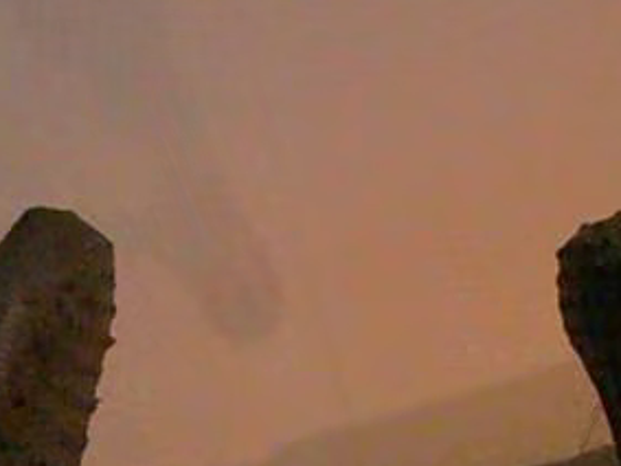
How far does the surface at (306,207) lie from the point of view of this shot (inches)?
10.9 inches
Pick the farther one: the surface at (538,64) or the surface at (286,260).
the surface at (286,260)
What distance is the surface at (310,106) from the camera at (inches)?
9.3 inches
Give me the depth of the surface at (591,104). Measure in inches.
10.5 inches
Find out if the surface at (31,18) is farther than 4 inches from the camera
yes
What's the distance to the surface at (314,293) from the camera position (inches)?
12.8 inches
